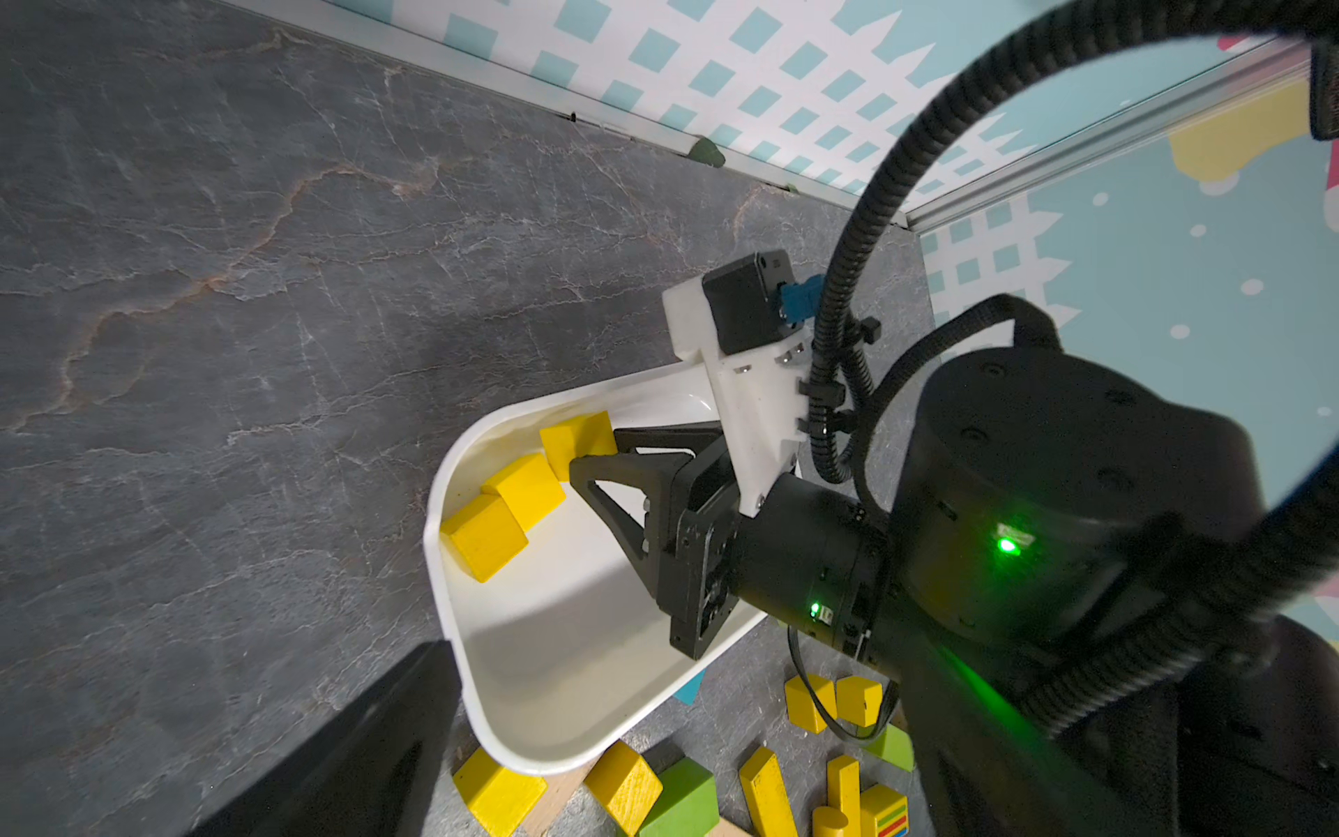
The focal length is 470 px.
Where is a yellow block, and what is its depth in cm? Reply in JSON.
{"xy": [575, 438], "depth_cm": 24.2}
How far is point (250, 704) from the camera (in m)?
0.200
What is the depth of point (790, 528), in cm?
18.2
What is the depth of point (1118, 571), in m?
0.102
